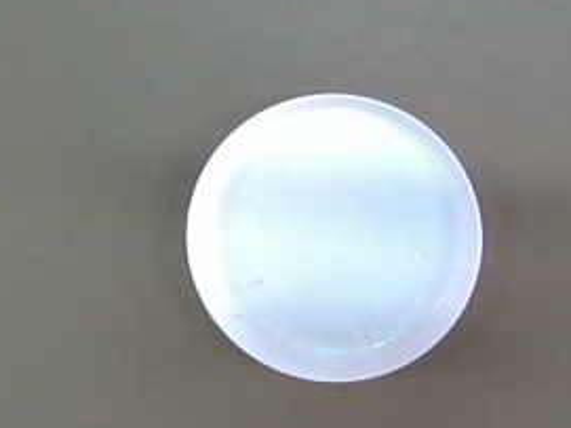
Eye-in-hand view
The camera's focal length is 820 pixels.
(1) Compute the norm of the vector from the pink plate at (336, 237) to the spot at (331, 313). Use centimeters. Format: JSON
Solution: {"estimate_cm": 5.1}
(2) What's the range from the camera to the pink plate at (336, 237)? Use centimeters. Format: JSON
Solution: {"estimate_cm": 52.3}
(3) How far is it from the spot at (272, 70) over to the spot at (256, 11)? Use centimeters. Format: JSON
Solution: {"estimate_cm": 3.6}
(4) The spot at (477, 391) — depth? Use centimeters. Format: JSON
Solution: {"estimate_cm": 53.4}
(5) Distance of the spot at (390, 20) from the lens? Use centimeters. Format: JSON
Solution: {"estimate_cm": 49.7}
